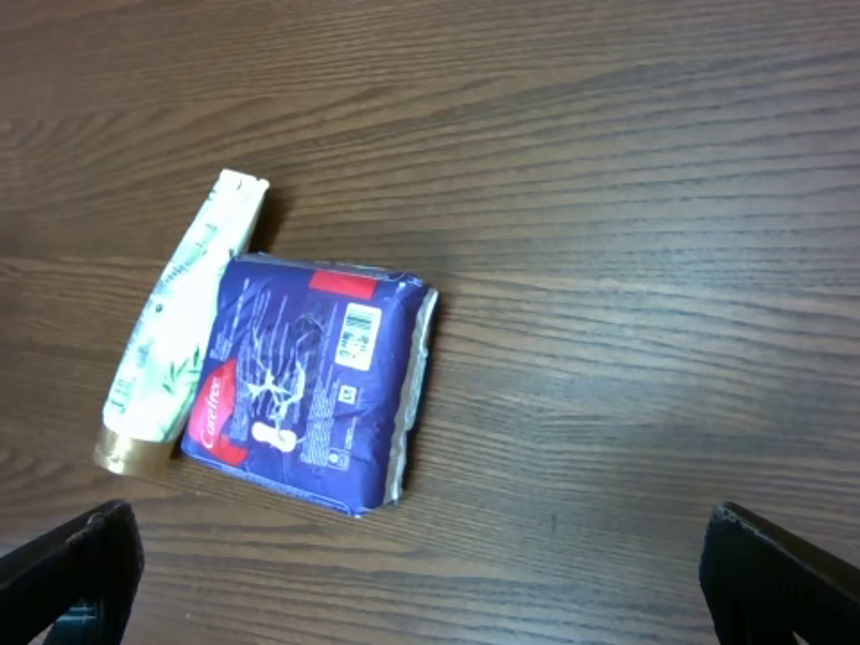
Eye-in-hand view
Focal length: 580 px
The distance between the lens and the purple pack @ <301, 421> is 30.7 cm.
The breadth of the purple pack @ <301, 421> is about 12.4 cm.
